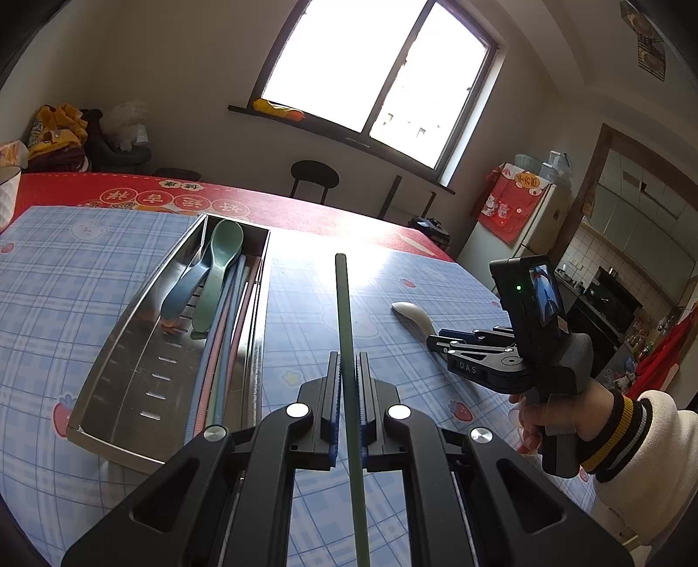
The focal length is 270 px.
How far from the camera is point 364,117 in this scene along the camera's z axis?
1352 mm

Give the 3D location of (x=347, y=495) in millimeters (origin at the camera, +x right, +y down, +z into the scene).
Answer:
(1, 126, 130)

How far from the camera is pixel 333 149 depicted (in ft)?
4.172

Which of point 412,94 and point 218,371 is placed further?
point 412,94

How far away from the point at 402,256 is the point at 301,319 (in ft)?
1.140

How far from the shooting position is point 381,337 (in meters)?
0.286

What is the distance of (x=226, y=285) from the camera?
0.802 ft

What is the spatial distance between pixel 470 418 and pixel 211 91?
1.377 metres

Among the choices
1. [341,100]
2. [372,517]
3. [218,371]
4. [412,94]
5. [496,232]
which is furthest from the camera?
[496,232]

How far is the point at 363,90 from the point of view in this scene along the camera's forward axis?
1237 millimetres

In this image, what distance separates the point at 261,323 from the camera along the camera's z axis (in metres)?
0.175

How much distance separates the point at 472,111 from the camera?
1521 mm

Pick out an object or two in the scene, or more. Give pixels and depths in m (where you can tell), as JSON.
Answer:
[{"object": "slotted steel tray", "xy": [131, 375], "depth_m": 0.130}, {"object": "checked cloth", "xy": [87, 271]}, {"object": "thin chopstick", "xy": [347, 340], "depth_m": 0.112}, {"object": "green spoon", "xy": [220, 266], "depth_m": 0.234}]

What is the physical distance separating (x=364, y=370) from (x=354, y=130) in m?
1.579

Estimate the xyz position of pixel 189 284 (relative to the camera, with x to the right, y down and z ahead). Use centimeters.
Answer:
(-13.0, -0.5, 19.6)

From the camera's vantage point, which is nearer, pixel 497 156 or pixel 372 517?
pixel 372 517

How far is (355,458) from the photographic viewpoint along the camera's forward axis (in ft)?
0.312

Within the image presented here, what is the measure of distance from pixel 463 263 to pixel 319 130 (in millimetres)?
1441
